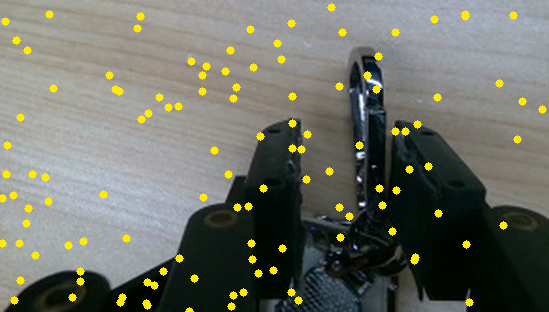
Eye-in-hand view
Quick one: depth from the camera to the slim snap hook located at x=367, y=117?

It's roughly 9cm from the lens.

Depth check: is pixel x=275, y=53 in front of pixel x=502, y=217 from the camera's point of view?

no

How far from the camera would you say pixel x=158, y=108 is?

The camera is 12cm from pixel x=158, y=108.

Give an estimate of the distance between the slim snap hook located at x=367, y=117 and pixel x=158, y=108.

6cm

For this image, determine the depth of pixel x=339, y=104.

It's roughly 11cm from the lens.

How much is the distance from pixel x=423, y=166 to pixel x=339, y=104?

They're about 4cm apart.

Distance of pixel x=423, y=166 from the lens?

I'd say 7cm.

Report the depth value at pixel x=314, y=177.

Looks like 11cm.

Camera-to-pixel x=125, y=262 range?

Approximately 12cm.

